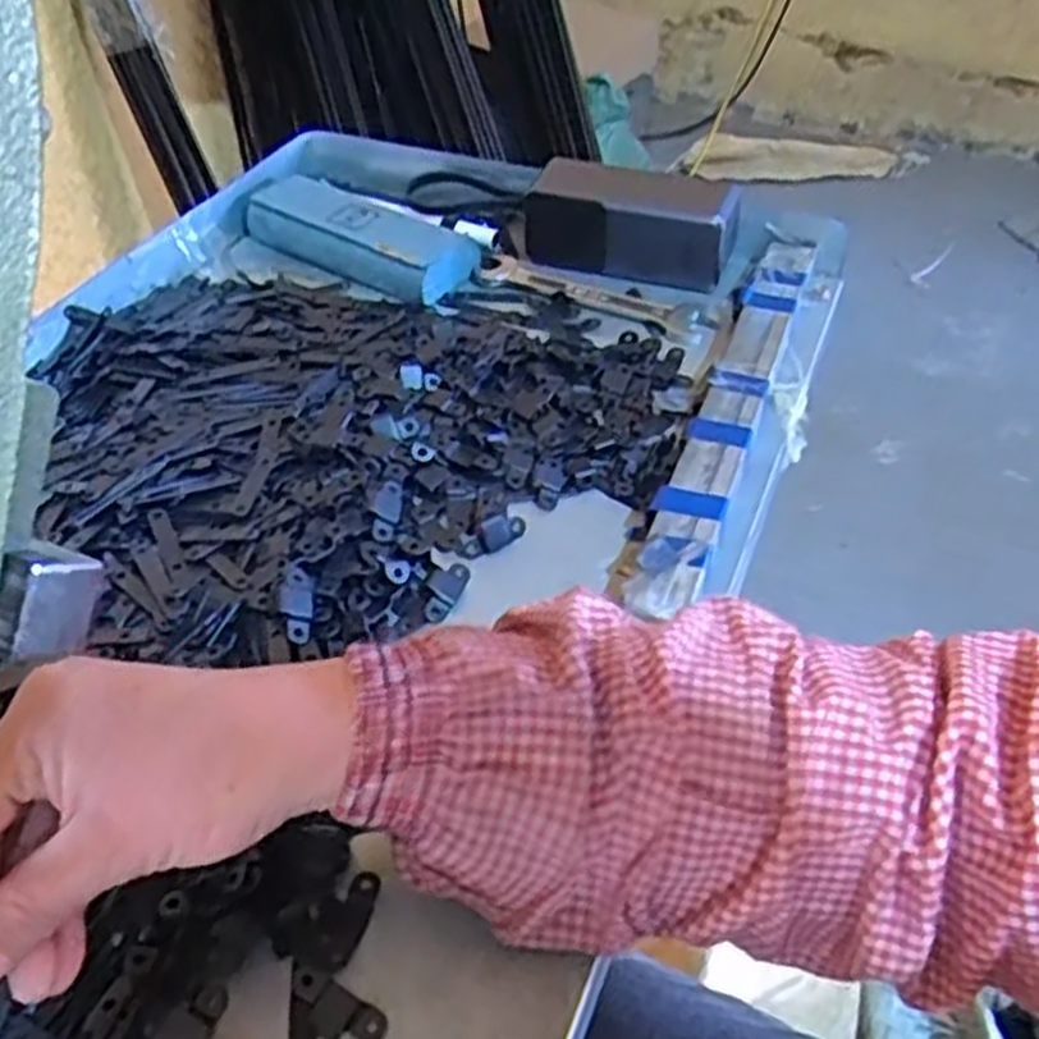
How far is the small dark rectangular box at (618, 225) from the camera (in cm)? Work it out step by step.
Edges: (523, 204), (735, 237)
Real size: about 13.7 cm
Size in pixels = sqrt((735 - 523)^2 + (237 - 204)^2) = 215 px
Focal length: about 1010 px
Depth = focal length * real size / size in pixels = 1010 * 13.7 / 215 = 64.4 cm
